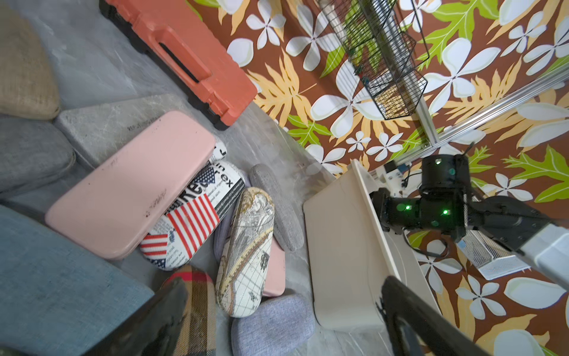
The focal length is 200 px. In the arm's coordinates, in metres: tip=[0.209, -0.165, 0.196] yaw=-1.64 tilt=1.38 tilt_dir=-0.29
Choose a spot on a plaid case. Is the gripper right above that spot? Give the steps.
Plaid case: pixel (196, 339)
Where the gripper would land: (127, 341)
Offset right in the image: about 0.047 m
Offset up in the image: about 0.003 m
Image right, in the arm's axes = (cos(yaw), sin(yaw)) = (cos(-1.64), sin(-1.64)) = (-0.069, -0.998)
Image up, in the arm's axes = (-sin(yaw), cos(yaw)) = (0.998, -0.069)
Move = offset right * image right + offset up * image up = 0.047 * (-0.069, -0.998) + 0.003 * (0.998, -0.069) = (0.000, -0.047) m
Goal = tip + move = (0.209, -0.165) + (0.000, -0.047) = (0.209, -0.212) m
Distance to move = sqrt(0.000^2 + (-0.047)^2) = 0.047 m
Lined up (within 0.02 m)? 0.047 >= 0.02, so no
